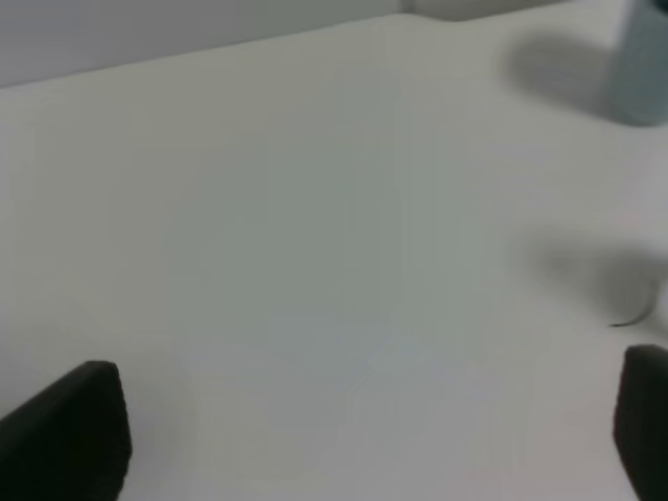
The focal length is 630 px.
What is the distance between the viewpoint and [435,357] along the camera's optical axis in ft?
1.277

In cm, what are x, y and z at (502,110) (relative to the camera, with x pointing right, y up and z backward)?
(12.8, 10.3, -48.3)

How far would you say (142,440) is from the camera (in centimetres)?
38.2

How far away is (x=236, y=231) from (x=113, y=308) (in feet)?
0.320

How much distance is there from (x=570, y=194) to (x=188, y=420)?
0.953 ft

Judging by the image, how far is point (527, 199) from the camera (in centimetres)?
43.9

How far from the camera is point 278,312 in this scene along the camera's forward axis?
1.363 feet

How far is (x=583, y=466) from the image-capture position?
1.145 feet

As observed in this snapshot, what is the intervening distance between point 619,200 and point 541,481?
0.639 feet

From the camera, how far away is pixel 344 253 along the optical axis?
433 millimetres

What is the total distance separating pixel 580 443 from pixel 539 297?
0.293 feet

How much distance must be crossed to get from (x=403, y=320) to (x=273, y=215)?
0.123 meters

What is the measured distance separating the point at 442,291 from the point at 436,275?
13 mm

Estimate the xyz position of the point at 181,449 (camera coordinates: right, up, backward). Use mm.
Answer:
(-90, -120, -378)

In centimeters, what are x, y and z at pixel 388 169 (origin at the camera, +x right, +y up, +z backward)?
(4.1, 5.6, -46.6)

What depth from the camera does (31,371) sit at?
1.355 ft

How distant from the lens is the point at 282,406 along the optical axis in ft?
1.259

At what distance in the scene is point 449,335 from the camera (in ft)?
1.295
